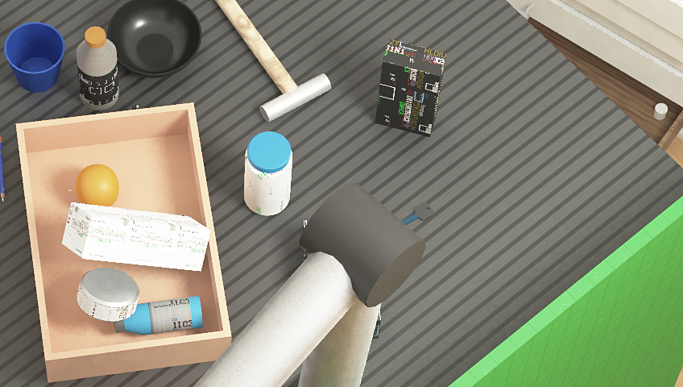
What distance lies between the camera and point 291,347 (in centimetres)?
292.5

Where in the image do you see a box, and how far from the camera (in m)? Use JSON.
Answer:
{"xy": [410, 87], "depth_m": 3.667}

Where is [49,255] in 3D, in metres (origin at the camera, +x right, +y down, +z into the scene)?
(-0.422, 0.090, 3.648)

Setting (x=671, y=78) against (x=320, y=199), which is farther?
(x=671, y=78)

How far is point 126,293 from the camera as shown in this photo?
3.54 m

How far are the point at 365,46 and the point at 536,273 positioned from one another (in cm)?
45.3

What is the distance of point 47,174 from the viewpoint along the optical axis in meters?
3.71

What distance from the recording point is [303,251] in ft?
12.05

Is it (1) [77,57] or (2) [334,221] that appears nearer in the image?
(2) [334,221]

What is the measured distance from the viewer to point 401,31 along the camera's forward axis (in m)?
3.86

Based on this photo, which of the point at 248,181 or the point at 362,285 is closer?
the point at 362,285

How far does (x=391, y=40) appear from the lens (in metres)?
3.64

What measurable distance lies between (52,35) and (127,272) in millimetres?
385

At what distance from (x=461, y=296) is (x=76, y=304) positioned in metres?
0.56

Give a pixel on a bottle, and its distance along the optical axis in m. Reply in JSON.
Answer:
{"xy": [97, 70], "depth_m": 3.669}

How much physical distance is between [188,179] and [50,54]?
29.2 cm

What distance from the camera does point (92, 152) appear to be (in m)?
3.73

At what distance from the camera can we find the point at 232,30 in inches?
151.46

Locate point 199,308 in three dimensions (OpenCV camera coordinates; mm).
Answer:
(-201, 162, 3570)
